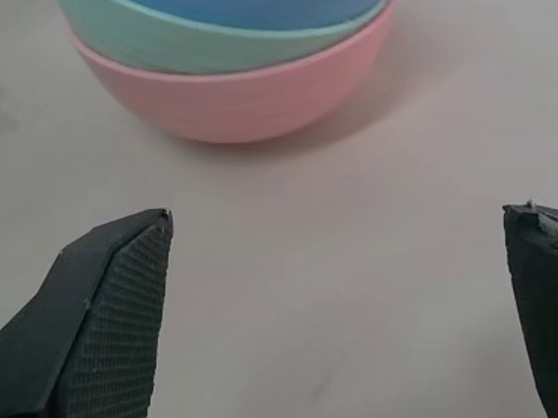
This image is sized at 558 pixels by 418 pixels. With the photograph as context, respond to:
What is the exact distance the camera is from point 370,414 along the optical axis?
0.534 ft

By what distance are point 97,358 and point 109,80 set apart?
0.155 metres

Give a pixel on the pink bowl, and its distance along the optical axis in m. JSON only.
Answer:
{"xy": [242, 109], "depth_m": 0.200}

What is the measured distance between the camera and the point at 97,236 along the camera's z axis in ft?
0.276

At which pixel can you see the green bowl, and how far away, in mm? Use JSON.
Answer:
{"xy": [197, 33], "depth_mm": 176}

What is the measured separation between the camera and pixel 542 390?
86 millimetres

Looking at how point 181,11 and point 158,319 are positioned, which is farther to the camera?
point 181,11

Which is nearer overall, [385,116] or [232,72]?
[232,72]

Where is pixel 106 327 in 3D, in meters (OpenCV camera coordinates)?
(-0.020, 0.014, 0.071)

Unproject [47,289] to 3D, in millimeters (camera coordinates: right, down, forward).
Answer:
(-27, 9, 71)

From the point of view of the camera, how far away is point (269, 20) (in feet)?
0.575

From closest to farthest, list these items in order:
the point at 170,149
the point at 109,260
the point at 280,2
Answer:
1. the point at 109,260
2. the point at 280,2
3. the point at 170,149

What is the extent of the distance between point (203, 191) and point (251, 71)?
0.062m

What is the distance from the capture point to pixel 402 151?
0.239 m

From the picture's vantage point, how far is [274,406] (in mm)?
168

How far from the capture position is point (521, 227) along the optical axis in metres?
0.095

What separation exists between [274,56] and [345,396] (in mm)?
103

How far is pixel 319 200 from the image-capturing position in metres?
0.225

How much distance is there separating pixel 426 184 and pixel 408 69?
0.239 ft
